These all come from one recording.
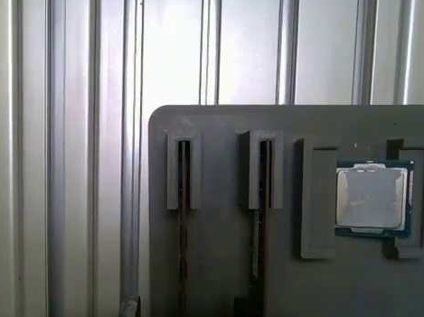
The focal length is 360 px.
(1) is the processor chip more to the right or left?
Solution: Right.
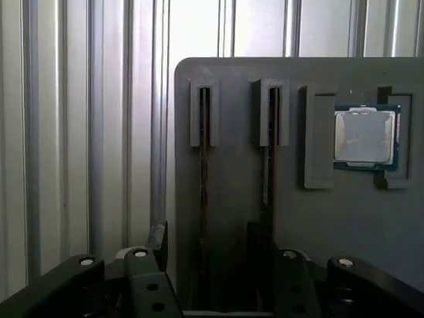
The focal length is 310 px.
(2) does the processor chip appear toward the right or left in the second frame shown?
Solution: Right.
